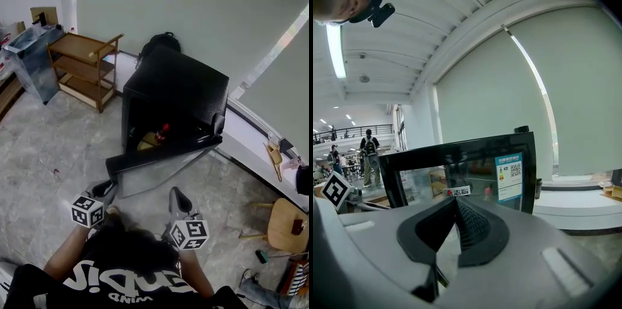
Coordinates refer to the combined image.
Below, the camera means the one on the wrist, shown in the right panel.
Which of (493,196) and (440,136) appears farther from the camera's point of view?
(440,136)

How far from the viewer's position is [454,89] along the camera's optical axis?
1389 mm

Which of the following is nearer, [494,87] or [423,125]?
[494,87]

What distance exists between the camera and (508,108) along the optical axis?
96.6cm

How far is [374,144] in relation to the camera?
1839 mm

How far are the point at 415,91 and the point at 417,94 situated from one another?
0.400 ft

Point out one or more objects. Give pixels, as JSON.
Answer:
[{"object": "blue label", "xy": [509, 175]}]

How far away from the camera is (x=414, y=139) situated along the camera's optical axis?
245.3 cm

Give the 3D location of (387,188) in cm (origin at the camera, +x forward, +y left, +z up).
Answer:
(16.6, 19.4, -8.5)

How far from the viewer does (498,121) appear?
3.522 ft

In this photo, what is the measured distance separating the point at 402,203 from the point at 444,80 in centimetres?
211.1

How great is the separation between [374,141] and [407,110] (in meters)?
1.484

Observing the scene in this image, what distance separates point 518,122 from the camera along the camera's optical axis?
93.7cm

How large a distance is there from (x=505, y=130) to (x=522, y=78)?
0.634 meters

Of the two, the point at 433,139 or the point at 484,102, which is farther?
the point at 433,139

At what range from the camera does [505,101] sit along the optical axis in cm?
96.4

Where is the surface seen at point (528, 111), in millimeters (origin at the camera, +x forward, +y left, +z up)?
(839, -661, 449)

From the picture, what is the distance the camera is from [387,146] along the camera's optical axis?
4853 mm
